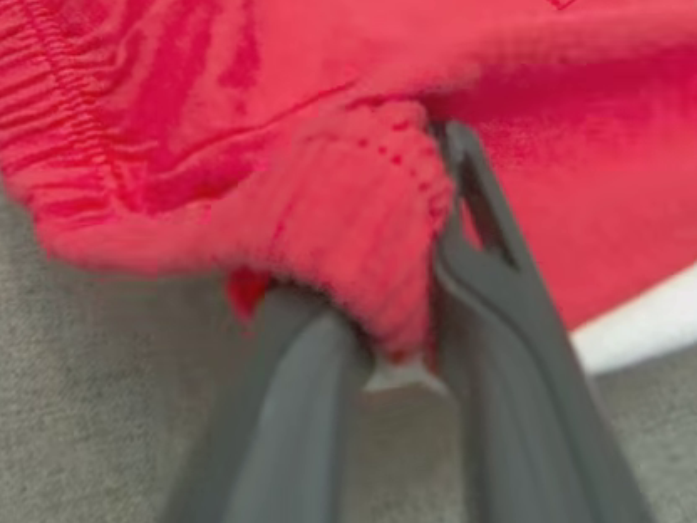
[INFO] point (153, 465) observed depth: 15.5 centimeters
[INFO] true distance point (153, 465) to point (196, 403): 1.3 centimeters
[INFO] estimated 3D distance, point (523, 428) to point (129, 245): 7.9 centimeters
